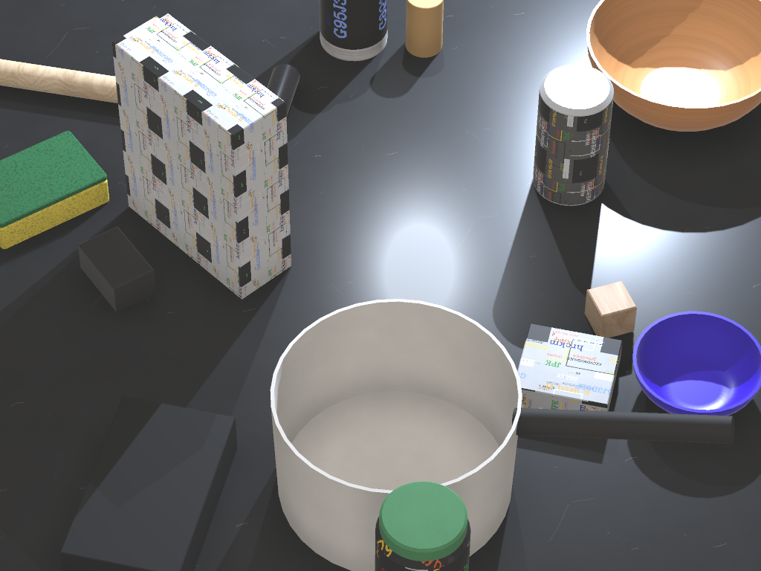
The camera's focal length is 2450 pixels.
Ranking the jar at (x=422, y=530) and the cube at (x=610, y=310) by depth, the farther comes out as the cube.
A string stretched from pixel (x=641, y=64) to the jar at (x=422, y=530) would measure 0.70 metres.
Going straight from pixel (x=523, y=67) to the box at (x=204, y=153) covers 0.43 metres.
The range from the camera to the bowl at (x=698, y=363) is 2.11 metres.
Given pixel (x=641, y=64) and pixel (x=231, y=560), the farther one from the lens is pixel (x=641, y=64).
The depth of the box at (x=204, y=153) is 2.07 metres.
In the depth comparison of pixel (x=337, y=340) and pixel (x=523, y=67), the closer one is pixel (x=337, y=340).
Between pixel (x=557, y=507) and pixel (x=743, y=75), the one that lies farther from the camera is pixel (x=743, y=75).
